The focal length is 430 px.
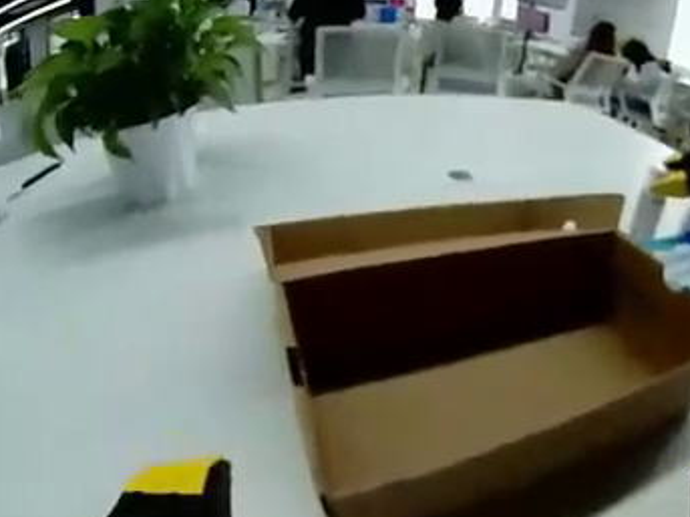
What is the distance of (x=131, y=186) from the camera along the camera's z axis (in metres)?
0.585

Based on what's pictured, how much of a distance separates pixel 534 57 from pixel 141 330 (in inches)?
152.83

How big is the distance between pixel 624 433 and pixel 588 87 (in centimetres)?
303.0

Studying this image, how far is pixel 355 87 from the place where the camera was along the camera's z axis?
2115mm

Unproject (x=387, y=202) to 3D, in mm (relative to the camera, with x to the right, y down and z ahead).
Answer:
(55, -74, 561)

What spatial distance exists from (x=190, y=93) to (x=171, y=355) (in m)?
0.374

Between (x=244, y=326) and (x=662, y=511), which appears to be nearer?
(x=662, y=511)

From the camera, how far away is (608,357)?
0.311 meters

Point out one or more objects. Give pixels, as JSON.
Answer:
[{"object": "white counter", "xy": [41, 347]}]

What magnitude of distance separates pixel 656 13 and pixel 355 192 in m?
5.645

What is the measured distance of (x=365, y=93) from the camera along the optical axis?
7.014 feet

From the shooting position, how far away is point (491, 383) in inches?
11.97

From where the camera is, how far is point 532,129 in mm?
874

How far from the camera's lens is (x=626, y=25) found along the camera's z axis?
4132mm

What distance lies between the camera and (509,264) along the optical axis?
1.039ft

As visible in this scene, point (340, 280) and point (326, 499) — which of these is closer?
point (326, 499)

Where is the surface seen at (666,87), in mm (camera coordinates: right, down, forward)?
(2644, -1549, 2686)

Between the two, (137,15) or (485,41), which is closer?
(137,15)
